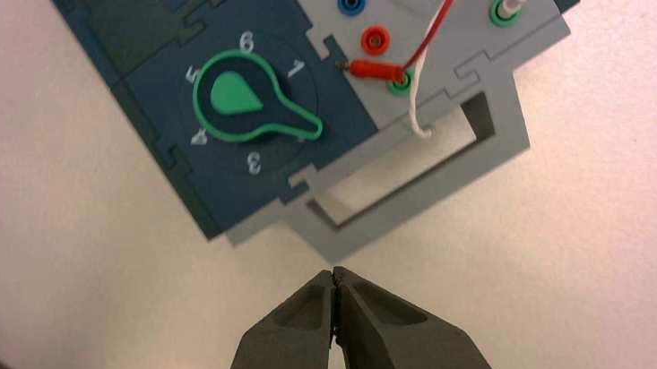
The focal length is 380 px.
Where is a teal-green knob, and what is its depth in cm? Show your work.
Pixel: (242, 98)
Edges: (256, 55), (258, 136)
Span in pixels = √((258 - 256)² + (136 - 55)²) = 81 px
Real span ≈ 3.7 cm
Depth = focal length × real span / span in pixels = 380 × 3.7 / 81 = 17.4 cm
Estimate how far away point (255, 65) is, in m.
0.175
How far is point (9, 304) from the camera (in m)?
0.331
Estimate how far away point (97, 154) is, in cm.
30.1
